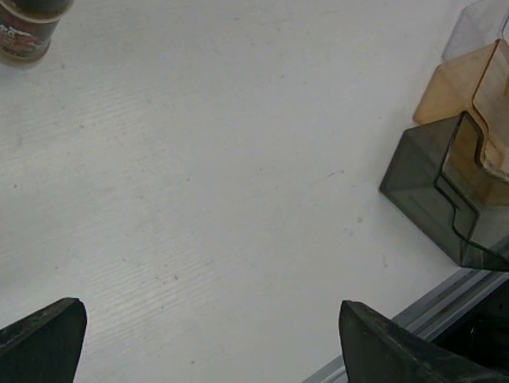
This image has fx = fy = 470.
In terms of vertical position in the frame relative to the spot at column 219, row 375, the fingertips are further up.
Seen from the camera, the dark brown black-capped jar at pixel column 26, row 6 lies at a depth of 21.0 centimetres.
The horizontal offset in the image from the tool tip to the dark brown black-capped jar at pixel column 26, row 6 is 8.6 centimetres to the left.
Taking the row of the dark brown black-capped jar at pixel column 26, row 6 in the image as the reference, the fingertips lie below it.
